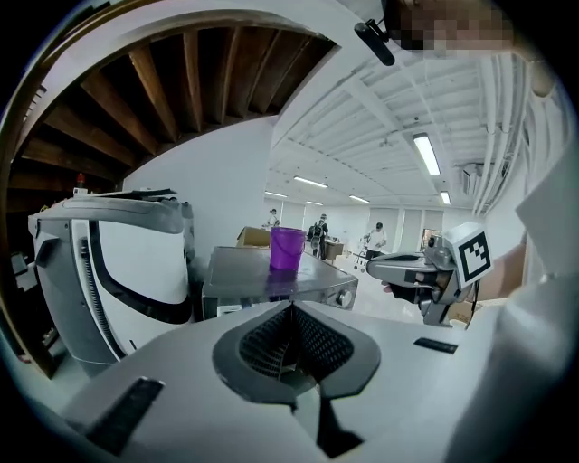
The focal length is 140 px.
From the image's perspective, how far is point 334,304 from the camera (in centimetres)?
47.2

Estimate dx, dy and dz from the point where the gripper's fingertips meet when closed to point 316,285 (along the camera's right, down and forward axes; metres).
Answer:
(0.087, 0.135, 0.347)

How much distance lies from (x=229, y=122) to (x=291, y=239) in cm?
172.9

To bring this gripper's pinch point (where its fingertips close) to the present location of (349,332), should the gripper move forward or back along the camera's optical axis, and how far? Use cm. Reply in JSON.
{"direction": "back", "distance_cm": 5.1}

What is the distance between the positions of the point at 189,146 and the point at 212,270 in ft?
5.23

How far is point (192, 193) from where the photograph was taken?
1.33m

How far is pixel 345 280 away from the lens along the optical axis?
1.701ft

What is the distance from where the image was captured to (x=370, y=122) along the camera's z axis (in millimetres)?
1470

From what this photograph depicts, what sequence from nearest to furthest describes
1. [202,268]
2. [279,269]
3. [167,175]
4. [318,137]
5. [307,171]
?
[279,269], [167,175], [202,268], [318,137], [307,171]

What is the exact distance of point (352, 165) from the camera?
115.74 inches

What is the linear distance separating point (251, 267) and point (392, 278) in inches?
19.64

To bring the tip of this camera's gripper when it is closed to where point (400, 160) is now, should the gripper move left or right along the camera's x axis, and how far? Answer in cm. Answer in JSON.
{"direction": "right", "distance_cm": 224.7}

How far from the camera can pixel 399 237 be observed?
185.05 inches

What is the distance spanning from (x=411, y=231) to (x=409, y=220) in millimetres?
485

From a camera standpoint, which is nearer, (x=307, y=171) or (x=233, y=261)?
(x=233, y=261)

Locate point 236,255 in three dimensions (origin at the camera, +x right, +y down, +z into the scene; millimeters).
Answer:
(-274, 124, 678)

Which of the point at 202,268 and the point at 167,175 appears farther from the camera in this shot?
the point at 202,268

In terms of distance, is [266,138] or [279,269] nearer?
[279,269]

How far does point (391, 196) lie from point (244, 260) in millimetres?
5534

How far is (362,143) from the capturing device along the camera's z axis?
202.1cm

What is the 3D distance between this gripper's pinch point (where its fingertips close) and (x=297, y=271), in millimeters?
480

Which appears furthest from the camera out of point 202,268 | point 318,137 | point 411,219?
point 411,219

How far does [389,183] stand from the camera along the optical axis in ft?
10.91

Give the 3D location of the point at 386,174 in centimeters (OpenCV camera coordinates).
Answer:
(247.2, -146.7, 288.1)

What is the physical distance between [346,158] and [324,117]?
1.35 meters

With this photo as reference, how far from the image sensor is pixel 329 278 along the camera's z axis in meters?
0.53

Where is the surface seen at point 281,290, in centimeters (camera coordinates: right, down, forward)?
(-2.2, 18.0, 39.6)
